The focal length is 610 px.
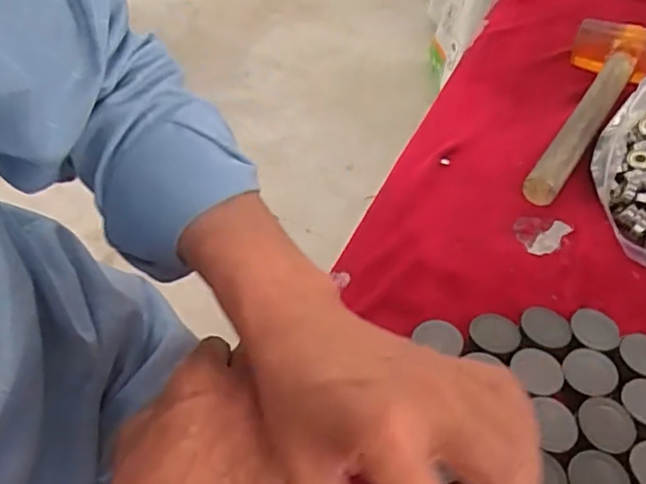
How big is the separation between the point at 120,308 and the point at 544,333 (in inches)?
11.82

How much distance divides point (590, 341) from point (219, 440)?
239 millimetres

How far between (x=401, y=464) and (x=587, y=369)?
188mm

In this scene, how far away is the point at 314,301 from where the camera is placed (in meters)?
0.303

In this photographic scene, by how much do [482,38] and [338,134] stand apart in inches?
36.83

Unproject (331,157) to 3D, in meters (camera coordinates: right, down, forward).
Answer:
(0.027, -0.230, 1.629)

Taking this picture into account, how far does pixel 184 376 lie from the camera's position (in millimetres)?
321

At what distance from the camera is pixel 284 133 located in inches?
65.97

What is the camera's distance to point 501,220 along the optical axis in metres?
0.489

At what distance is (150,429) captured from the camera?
30.9cm

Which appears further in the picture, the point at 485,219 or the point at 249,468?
the point at 485,219

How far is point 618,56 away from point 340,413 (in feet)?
1.689

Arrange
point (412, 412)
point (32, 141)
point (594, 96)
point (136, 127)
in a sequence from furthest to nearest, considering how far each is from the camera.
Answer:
point (594, 96) > point (136, 127) > point (32, 141) > point (412, 412)

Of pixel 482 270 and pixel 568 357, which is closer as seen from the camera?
pixel 568 357

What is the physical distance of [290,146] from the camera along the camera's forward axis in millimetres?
1674

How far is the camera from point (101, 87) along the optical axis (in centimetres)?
34.6

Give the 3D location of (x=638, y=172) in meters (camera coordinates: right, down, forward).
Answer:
(0.263, -0.058, 0.480)

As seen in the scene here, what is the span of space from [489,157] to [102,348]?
356 mm

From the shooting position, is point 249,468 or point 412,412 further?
point 249,468

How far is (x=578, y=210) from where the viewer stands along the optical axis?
486mm

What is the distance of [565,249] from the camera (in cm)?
45.8

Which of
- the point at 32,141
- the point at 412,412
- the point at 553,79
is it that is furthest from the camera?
the point at 553,79

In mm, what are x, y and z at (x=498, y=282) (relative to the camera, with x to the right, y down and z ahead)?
(130, 29, 438)
